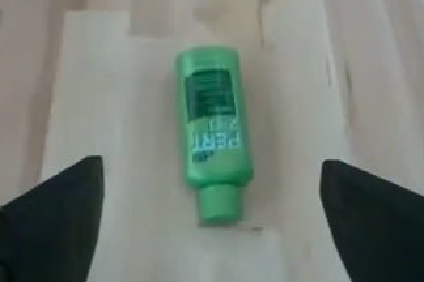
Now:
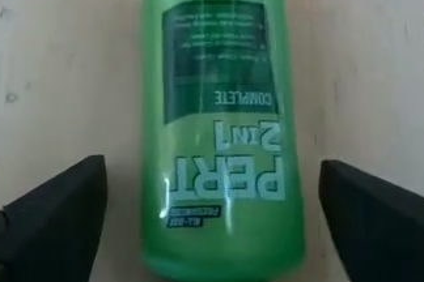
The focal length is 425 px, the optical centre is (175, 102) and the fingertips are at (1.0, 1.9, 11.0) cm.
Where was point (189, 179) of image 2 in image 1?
[199, 142]
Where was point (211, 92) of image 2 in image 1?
[206, 108]
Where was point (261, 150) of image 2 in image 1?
[228, 129]
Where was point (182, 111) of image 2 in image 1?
[195, 116]
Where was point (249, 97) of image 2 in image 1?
[222, 108]
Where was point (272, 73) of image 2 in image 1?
[233, 98]
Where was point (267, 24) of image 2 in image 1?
[231, 77]
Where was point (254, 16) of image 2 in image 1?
[223, 75]
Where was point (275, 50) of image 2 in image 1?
[234, 88]
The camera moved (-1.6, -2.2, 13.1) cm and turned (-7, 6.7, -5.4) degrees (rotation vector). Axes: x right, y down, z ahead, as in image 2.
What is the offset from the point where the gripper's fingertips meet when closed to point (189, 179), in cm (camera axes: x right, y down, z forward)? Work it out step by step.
Match in image 1: (199, 142)
Lens distortion: small
Without the rotation = (199, 142) rotated by (7, -6.7, 5.4) degrees = (148, 90)
Shift in y = 90 - 179 = -89 px
Pixels from centre = 90 - 102 = -12 px
Depth = (focal length * move down - pixels from centre * move ahead) / shift = (425 * (-2.2) - (-12) * 13.1) / (-89) = (-935 - (-157.2)) / (-89) = -777.8 / (-89) = 8.7 cm
Right of the camera = (x - centre x) * depth / focal length = (189 - 175) * 8.7 / 425 = 0.3 cm
Down from the camera = (y - centre y) * depth / focal length = (179 - 102) * 8.7 / 425 = 1.6 cm
From the fingertips = (right, down, depth) - fingertips = (0.3, 1.6, 8.7) - (1.0, 1.9, 11.0) = (-0.7, -0.3, -2.3) cm
Between the fingers? maybe
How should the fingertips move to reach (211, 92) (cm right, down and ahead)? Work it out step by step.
Match in image 1: (206, 108)
Lens distortion: small
Without the rotation = (206, 108) rotated by (7, -6.7, 5.4) degrees = (158, 57)
Shift in x = 158 - 211 = -53 px
Pixels from centre = 158 - 175 = -17 px
Depth = (focal length * move right - pixels from centre * move ahead) / shift = (425 * (-1.6) - (-17) * 13.1) / (-53) = (-680 - (-222.7)) / (-53) = -457.3 / (-53) = 8.6 cm
Right of the camera = (x - centre x) * depth / focal length = (211 - 175) * 8.6 / 425 = 0.7 cm
Down from the camera = (y - centre y) * depth / focal length = (92 - 102) * 8.6 / 425 = -0.2 cm
From the fingertips = (right, down, depth) - fingertips = (0.7, -0.2, 8.6) - (1.0, 1.9, 11.0) = (-0.3, -2.1, -2.4) cm
Between the fingers? no
